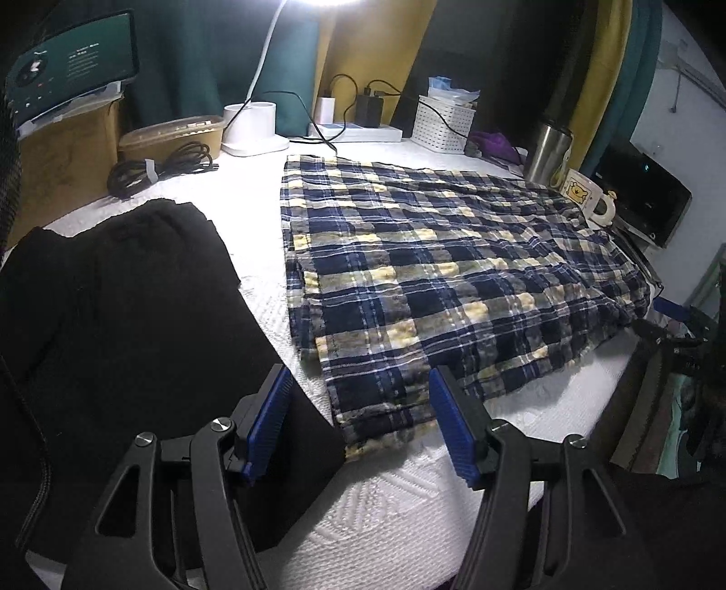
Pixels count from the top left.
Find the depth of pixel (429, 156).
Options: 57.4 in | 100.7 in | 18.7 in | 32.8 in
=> 18.7 in
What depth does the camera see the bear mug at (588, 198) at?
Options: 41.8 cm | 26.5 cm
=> 41.8 cm
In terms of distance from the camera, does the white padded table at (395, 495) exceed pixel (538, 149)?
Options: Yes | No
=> No
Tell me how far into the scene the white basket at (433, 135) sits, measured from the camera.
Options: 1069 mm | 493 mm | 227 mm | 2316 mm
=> 493 mm
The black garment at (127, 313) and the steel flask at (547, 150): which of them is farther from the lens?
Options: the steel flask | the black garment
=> the steel flask
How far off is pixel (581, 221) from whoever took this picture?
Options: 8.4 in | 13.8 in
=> 13.8 in
